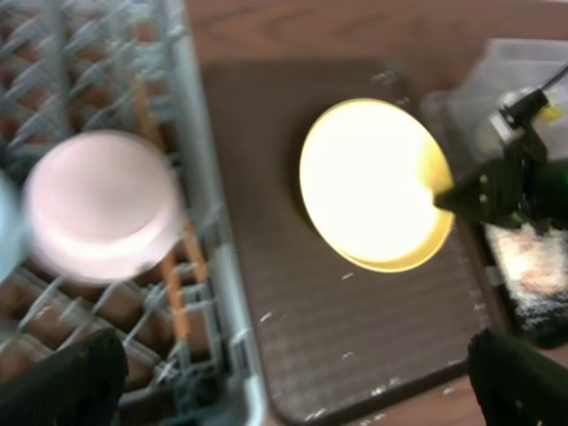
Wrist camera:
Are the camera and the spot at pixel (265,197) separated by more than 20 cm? Yes
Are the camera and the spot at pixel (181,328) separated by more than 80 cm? No
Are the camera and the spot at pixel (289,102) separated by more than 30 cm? Yes
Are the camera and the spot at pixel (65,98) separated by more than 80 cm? No
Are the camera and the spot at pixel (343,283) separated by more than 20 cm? Yes
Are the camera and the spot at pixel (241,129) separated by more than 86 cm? No
